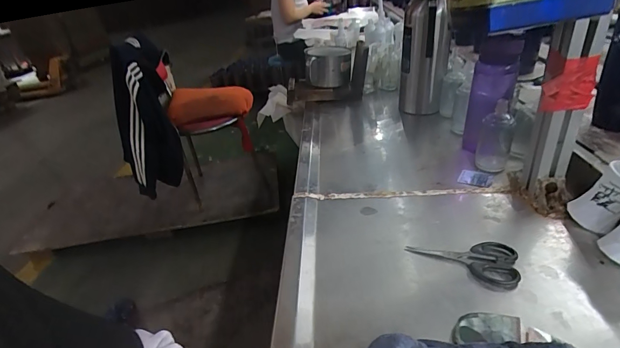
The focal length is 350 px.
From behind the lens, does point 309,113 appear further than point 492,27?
Yes

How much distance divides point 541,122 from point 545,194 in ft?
0.371

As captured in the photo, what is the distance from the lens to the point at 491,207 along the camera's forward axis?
0.548 m

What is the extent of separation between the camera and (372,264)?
0.488m

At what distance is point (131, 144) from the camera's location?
137.2cm

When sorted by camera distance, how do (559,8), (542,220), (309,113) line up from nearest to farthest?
(559,8) → (542,220) → (309,113)

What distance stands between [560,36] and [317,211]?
40.6 centimetres

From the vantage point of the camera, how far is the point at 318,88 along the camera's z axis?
1026mm

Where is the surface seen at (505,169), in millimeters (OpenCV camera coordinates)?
(352, -8, 637)

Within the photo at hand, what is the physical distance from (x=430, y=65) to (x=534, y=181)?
0.361 meters

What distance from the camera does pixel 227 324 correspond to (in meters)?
1.146

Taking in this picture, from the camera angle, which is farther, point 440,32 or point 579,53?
point 440,32

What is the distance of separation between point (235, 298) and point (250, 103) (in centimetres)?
79.7

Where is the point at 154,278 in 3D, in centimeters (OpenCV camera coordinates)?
(-70.7, 47.4, 160.6)

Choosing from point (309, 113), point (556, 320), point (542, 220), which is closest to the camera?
point (556, 320)

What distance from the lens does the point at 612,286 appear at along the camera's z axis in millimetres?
409

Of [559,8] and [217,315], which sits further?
[217,315]

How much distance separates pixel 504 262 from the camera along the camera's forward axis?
444 mm

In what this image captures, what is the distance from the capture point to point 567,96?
0.476 m

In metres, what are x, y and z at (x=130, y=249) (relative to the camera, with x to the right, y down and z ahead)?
(-0.849, 0.358, 1.669)

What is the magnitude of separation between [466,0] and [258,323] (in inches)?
40.32

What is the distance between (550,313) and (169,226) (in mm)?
1622

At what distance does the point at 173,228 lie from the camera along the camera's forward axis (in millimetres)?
1668
